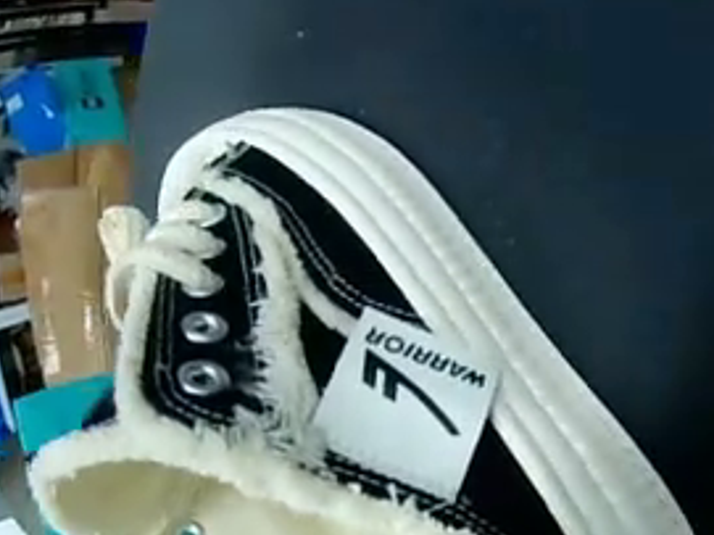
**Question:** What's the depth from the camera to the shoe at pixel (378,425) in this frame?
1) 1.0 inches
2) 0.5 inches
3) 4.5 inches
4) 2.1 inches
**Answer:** 3

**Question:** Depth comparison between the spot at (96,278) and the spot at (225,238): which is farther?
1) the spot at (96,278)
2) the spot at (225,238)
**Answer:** 1

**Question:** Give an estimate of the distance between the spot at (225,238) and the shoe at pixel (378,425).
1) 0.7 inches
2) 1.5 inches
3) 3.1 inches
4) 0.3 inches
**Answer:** 3

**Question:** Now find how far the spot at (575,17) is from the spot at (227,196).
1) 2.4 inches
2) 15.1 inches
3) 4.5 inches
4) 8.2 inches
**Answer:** 3

